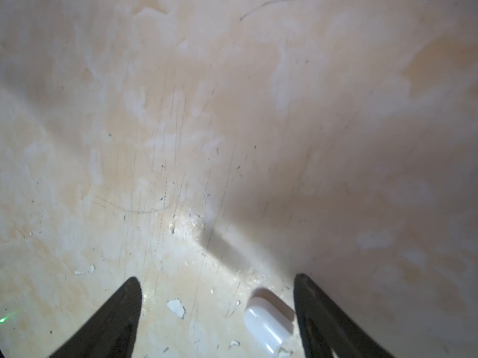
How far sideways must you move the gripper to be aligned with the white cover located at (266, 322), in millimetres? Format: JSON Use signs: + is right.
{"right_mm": 25}
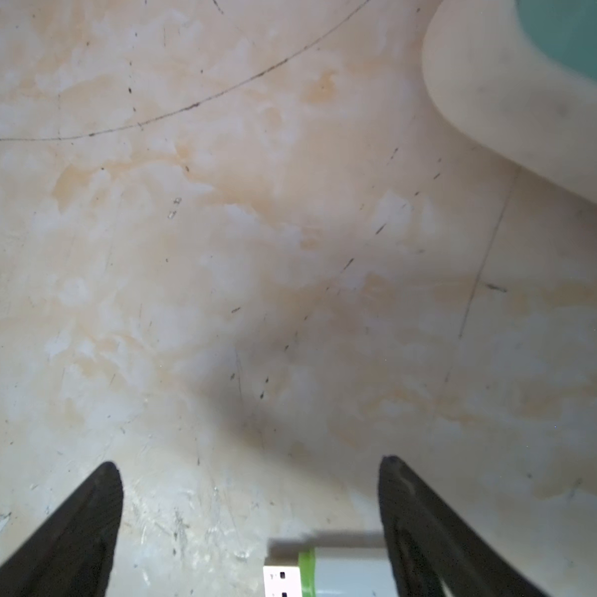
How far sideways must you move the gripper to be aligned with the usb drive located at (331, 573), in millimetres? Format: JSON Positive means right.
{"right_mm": 27}
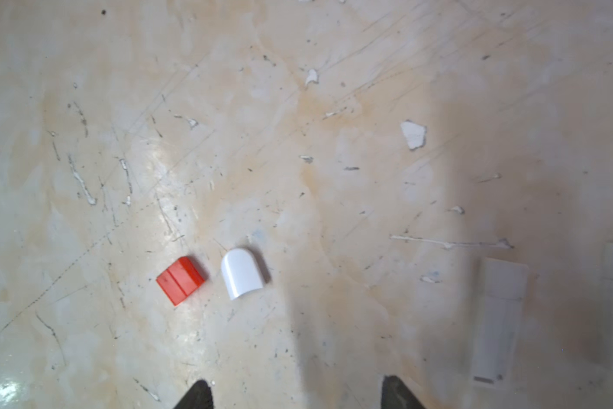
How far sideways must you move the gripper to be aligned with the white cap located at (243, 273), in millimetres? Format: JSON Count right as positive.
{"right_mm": -26}
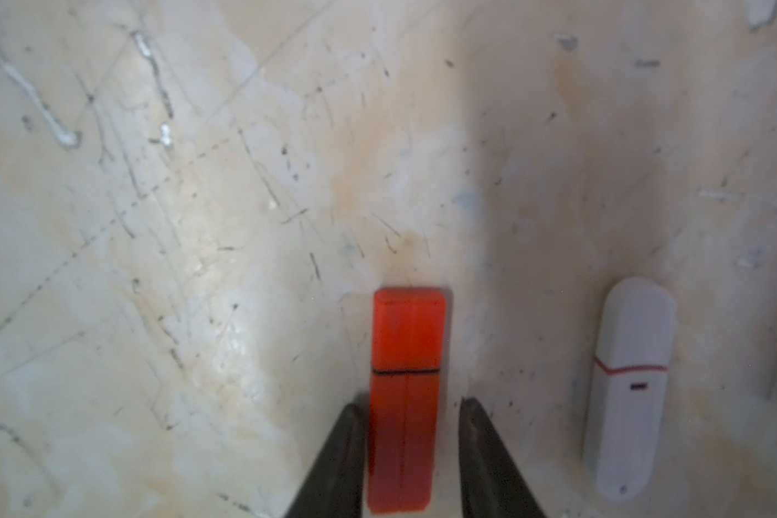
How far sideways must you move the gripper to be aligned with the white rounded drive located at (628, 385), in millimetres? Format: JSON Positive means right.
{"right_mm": 58}
